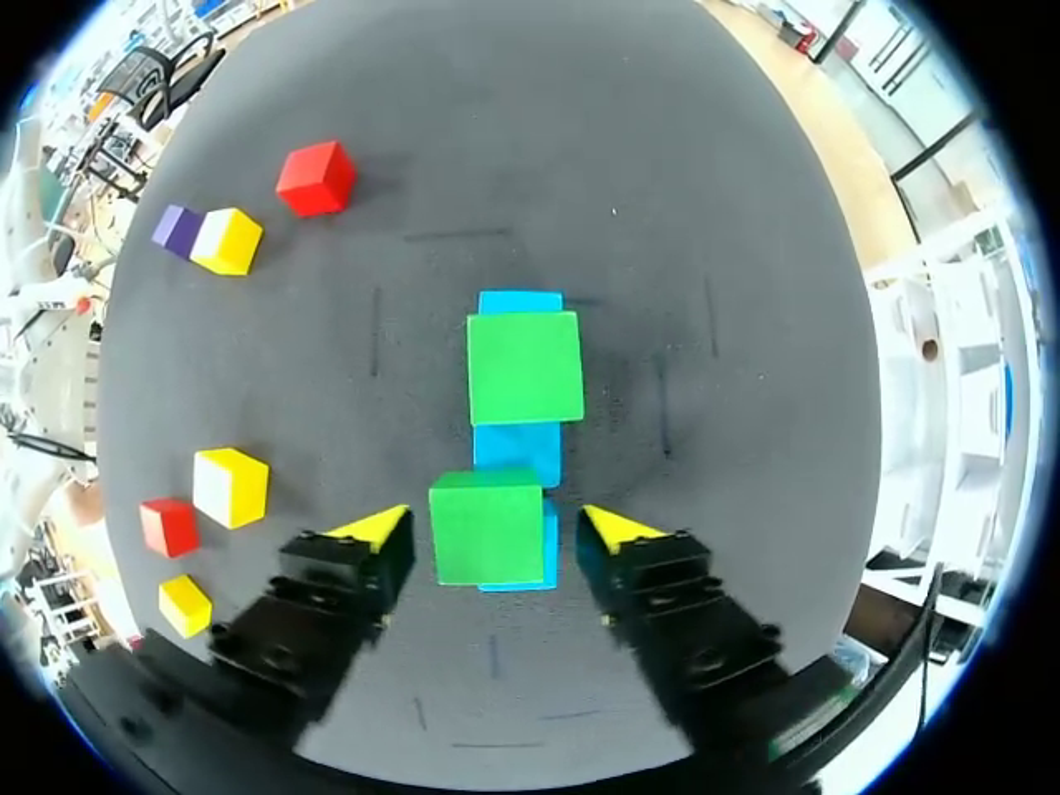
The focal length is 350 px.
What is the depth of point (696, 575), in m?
0.070
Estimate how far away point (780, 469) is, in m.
0.145
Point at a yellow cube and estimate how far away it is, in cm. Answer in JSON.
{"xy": [229, 481], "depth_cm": 11.6}
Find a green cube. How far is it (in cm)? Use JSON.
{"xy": [524, 356], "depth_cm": 9.1}
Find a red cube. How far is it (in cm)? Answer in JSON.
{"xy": [318, 174], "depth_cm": 13.0}
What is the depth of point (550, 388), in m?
0.091
